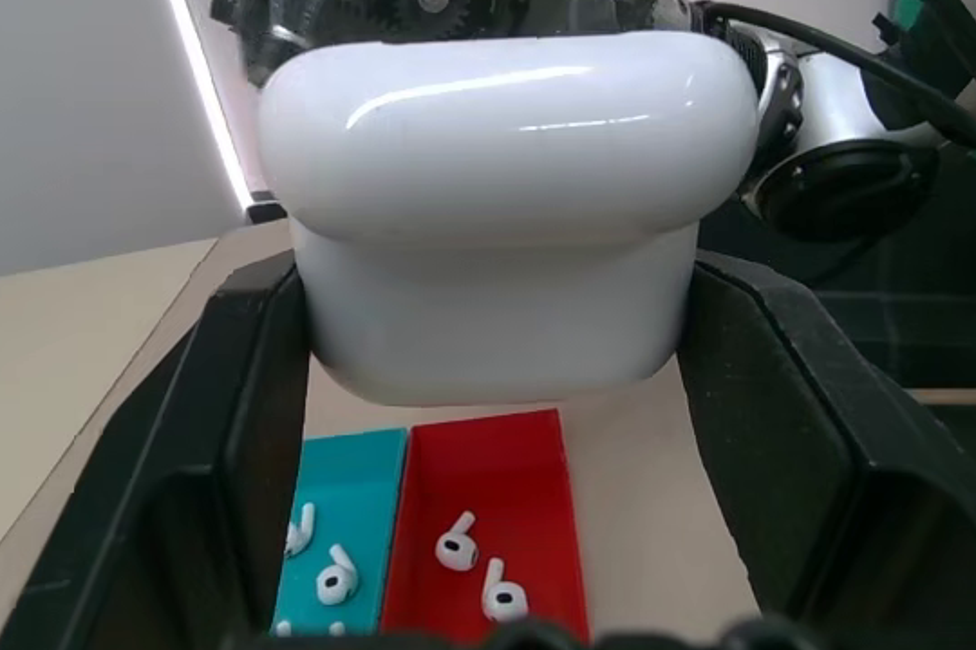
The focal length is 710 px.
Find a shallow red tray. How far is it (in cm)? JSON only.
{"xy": [463, 463], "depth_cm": 33.8}
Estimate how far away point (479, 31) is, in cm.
15.7
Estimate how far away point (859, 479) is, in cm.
5.9
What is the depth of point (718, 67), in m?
0.07
